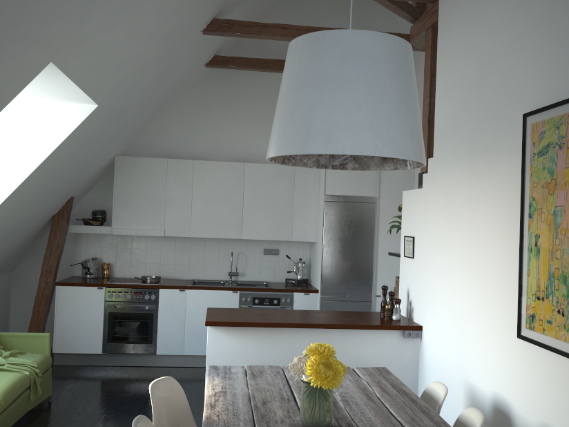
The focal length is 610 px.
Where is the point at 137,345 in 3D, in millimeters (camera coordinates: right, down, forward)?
(-1634, 1466, 6828)

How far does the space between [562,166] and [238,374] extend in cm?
209

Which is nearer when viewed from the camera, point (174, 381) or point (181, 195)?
point (174, 381)

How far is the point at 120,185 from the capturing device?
7100mm

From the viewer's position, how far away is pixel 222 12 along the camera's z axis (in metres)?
6.07

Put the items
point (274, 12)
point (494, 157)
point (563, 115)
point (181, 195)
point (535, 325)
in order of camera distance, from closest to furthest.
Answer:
point (563, 115) < point (535, 325) < point (494, 157) < point (181, 195) < point (274, 12)

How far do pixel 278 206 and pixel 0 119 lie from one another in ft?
10.7

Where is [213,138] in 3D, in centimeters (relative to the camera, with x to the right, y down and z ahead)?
(-89, -94, 768)

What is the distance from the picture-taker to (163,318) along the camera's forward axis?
686 cm

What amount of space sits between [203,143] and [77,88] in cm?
323

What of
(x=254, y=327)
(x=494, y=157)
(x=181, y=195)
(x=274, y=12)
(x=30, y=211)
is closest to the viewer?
(x=494, y=157)

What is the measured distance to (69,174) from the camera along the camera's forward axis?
608 centimetres

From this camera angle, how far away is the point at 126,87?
212 inches

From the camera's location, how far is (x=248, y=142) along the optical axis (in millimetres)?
7720

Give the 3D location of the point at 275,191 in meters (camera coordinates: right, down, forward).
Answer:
(-0.10, -0.26, 7.29)

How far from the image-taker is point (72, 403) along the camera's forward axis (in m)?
5.47

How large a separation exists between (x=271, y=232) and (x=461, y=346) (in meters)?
3.59

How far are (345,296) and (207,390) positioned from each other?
3971 mm

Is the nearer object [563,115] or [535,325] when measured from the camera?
[563,115]

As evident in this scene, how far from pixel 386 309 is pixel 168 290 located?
2.82 meters

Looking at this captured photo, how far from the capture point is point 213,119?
25.2 feet

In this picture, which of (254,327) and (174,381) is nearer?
(174,381)

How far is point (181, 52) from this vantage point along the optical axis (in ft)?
19.7
